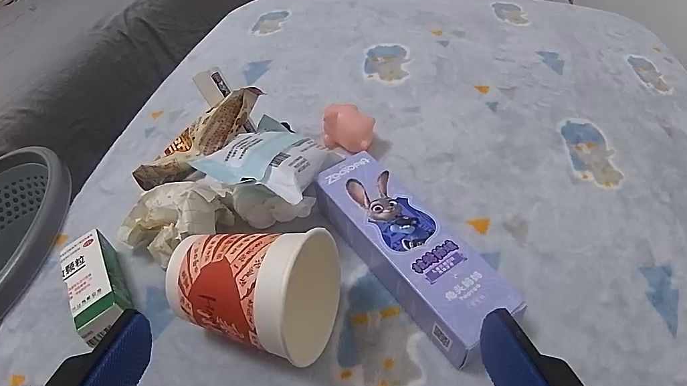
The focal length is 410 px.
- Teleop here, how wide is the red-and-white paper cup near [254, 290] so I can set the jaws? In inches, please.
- Approx. 2.3 inches.
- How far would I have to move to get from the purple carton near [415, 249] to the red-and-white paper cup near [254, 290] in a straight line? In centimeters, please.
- Approx. 9.4 centimeters.
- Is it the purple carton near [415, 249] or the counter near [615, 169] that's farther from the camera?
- The counter.
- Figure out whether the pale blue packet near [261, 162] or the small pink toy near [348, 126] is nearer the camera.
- The pale blue packet.
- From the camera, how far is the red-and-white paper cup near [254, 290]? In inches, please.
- Approx. 7.4 inches.
